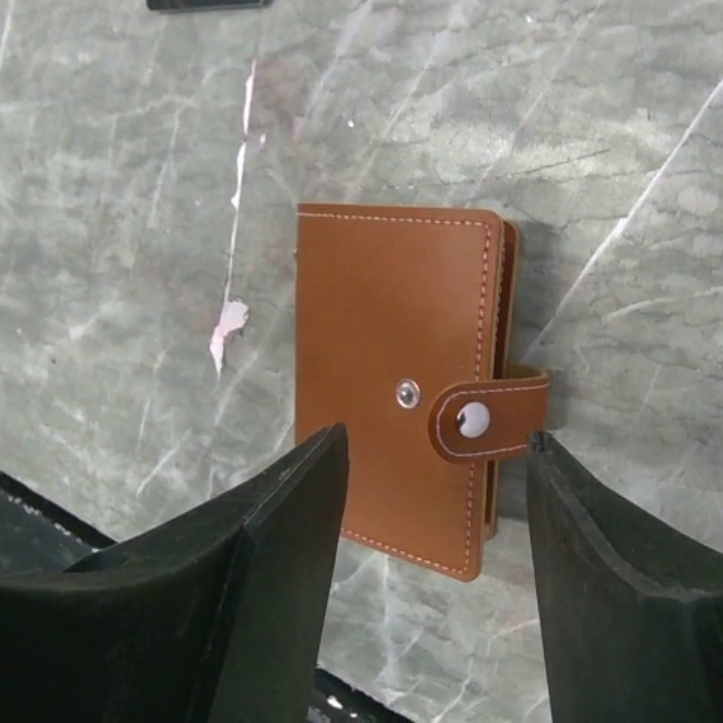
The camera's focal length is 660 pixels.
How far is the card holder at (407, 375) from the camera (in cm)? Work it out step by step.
True size ≈ 10.3 cm
Edges: (417, 564), (425, 209)
Size in the image = √((425 − 417)² + (564 − 209)²) = 355 px
Depth = focal length × true size / size in the image = 660 × 10.3 / 355 = 19.1 cm
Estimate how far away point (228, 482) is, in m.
0.26
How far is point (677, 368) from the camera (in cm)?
17.9
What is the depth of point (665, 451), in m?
0.18
